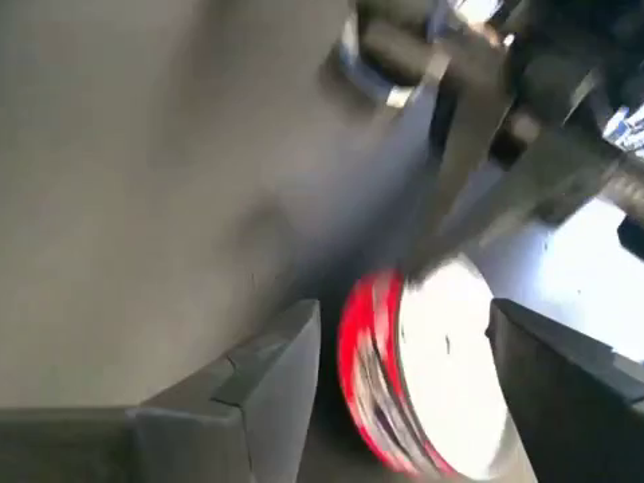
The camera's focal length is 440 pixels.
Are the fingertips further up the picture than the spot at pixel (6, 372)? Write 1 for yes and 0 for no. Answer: 1
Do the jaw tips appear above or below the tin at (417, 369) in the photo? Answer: above
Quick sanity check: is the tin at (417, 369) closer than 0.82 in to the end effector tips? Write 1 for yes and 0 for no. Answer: 0
